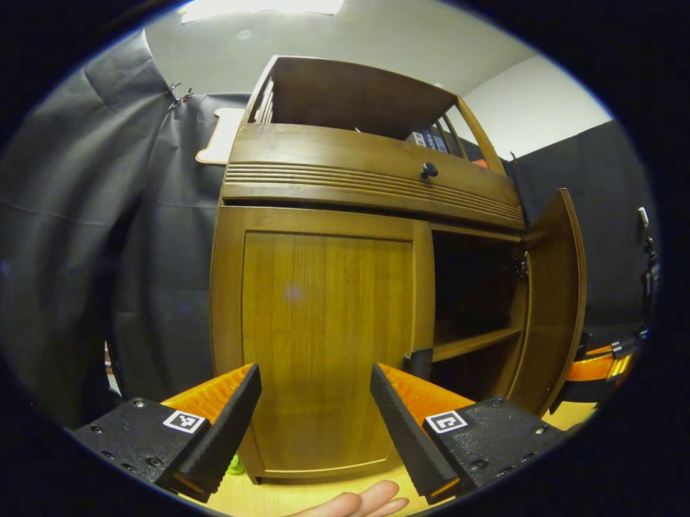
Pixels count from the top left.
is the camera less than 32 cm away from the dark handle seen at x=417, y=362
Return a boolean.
True
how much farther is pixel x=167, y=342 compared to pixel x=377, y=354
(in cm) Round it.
24 cm.
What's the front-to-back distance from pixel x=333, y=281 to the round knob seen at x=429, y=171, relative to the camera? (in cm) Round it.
5 cm.
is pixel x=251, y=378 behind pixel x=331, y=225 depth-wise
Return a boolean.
False
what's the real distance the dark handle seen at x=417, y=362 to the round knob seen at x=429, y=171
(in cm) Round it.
29 cm.
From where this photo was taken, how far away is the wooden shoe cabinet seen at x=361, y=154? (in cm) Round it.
30 cm.
